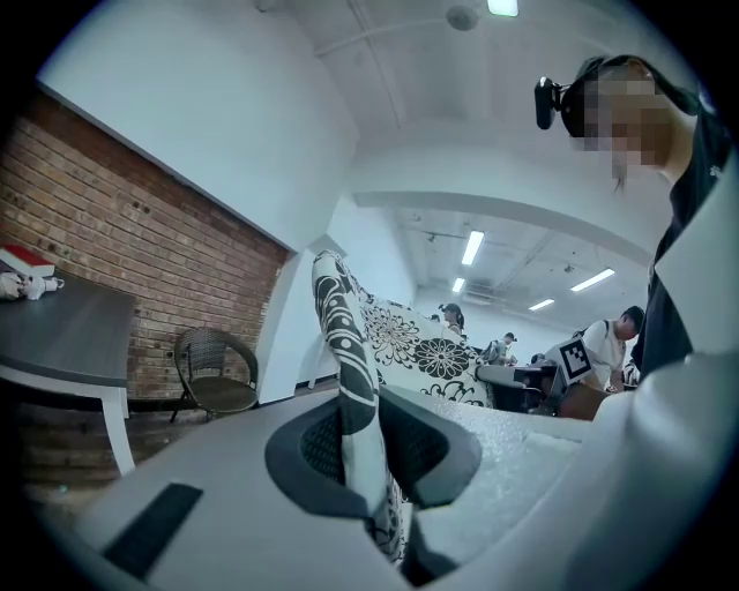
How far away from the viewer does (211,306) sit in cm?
86.3

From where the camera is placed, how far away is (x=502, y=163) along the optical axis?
4.075ft

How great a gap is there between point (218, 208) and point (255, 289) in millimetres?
596

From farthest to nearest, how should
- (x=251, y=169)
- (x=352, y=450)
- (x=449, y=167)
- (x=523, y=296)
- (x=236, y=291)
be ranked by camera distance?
(x=523, y=296) → (x=449, y=167) → (x=236, y=291) → (x=251, y=169) → (x=352, y=450)

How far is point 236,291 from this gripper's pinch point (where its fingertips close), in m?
1.263

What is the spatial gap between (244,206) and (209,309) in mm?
665

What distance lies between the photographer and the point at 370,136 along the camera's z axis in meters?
1.741

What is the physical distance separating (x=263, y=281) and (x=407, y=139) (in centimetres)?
214.6

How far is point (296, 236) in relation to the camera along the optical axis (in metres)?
1.248

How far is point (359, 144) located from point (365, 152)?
0.644 feet

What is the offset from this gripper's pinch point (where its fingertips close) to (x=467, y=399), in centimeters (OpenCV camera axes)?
(14.4, 10.7, 11.6)

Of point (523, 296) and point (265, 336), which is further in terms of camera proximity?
point (523, 296)

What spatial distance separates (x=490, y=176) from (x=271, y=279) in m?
2.192

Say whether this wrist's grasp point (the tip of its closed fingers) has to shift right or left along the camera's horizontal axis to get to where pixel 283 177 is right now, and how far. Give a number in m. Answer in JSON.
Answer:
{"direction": "left", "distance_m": 0.582}

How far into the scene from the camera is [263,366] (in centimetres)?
123.8

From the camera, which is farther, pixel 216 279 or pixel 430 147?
pixel 430 147

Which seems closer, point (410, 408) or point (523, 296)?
point (410, 408)

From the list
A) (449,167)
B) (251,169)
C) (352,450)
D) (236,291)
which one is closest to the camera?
(352,450)

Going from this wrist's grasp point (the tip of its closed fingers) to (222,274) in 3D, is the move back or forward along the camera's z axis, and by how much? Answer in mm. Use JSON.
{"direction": "forward", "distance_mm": 775}

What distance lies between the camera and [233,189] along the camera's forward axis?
2.418 feet

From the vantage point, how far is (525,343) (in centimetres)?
380.8

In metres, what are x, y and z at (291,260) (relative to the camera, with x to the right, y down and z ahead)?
(-0.633, -0.296, 1.347)

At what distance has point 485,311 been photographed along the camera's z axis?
4388mm

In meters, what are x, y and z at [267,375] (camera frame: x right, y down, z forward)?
(-0.832, 0.654, 1.243)

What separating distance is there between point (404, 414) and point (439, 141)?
2.381 meters

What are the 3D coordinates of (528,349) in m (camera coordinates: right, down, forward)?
(4.450, 1.479, 3.754)

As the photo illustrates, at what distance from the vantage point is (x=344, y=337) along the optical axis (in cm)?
8.6
